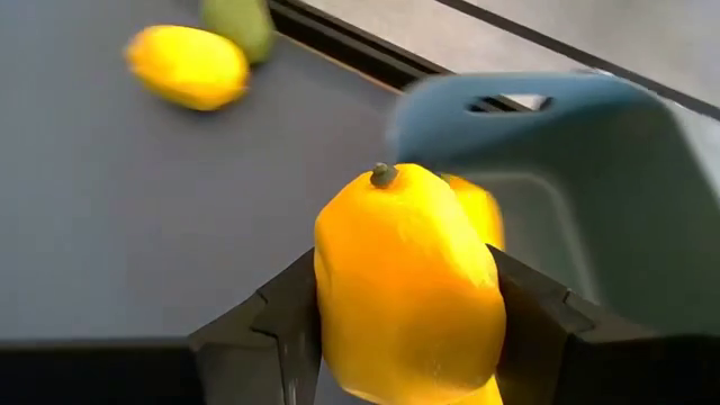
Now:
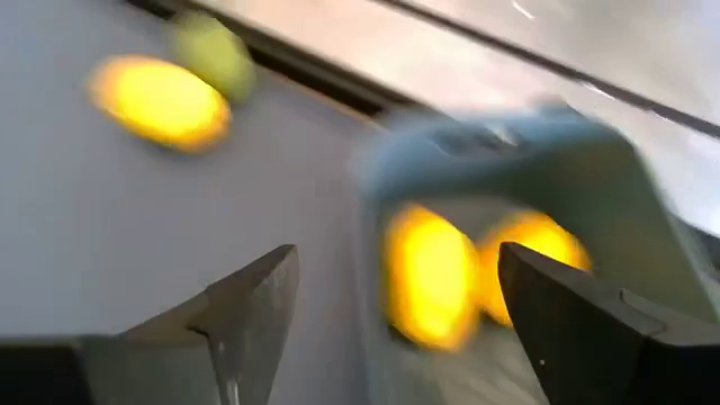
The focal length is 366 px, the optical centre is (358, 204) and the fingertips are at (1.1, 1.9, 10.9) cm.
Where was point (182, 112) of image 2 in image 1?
[210, 69]
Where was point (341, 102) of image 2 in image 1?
[361, 72]
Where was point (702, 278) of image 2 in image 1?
out of view
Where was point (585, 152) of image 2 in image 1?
[613, 110]
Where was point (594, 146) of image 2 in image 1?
[623, 103]
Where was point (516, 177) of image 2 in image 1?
[543, 142]
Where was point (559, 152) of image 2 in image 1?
[586, 111]
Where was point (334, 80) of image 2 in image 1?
[356, 45]
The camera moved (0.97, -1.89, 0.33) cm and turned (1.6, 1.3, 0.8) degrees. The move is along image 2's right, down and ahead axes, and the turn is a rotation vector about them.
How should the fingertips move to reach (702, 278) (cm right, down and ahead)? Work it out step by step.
Same point in image 1: out of view, so can't triangulate
Estimated depth ≈ 15.8 cm
Right of the camera = (x − centre x) × depth ÷ focal length = (702 − 358) × 15.8 ÷ 366 = 14.9 cm
Down from the camera = (y − centre y) × depth ÷ focal length = (278 − 204) × 15.8 ÷ 366 = 3.2 cm
From the fingertips = (right, down, depth) − fingertips = (14.9, 3.2, 15.8) − (1.1, 1.9, 10.9) = (13.8, 1.3, 4.9) cm
Between the fingers? no
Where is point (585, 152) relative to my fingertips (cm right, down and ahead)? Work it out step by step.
Same point in image 1: (613, 110)
Lens distortion: small
With the camera's turn undone = (613, 110) rotated by (-1.6, -1.3, -0.8) degrees = (598, 119)
Shift in y = 119 − 152 = -33 px
Pixels from centre = 119 − 204 = -85 px
Depth = (focal length × move down − pixels from centre × move ahead) ÷ shift = (366 × (-1.89) − (-85) × 0.33) ÷ (-33) = (-691.74 − (-28.05)) ÷ (-33) = -663.69 ÷ (-33) = 20.1 cm
Right of the camera = (x − centre x) × depth ÷ focal length = (585 − 358) × 20.1 ÷ 366 = 12.5 cm
Down from the camera = (y − centre y) × depth ÷ focal length = (152 − 204) × 20.1 ÷ 366 = -2.9 cm
From the fingertips = (right, down, depth) − fingertips = (12.5, -2.9, 20.1) − (1.1, 1.9, 10.9) = (11.4, -4.8, 9.2) cm
Between the fingers? no
